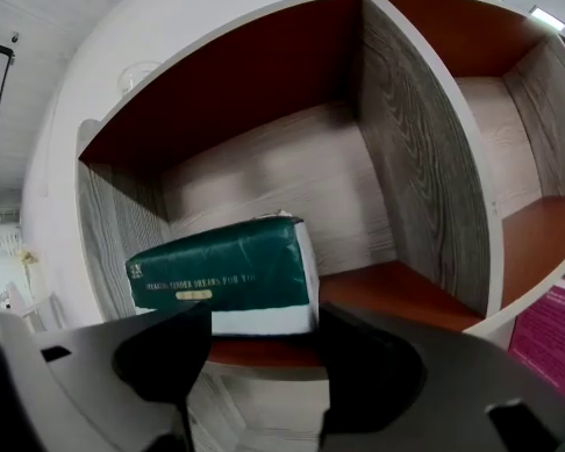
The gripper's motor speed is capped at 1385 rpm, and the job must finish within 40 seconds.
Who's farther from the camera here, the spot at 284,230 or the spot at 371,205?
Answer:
The spot at 371,205.
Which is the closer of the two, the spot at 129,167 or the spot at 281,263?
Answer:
The spot at 281,263.
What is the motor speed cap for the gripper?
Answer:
1385 rpm
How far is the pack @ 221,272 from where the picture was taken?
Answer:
9.9 cm.
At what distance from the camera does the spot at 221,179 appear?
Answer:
21.8 cm.
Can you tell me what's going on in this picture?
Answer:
A gripper is reaching toward a green and white package sitting in a shelf compartment with grey and reddish-brown panels.
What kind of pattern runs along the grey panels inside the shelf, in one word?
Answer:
Woodgrain
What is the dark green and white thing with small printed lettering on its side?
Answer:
A packet or box
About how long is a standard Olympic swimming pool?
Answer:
50 metres
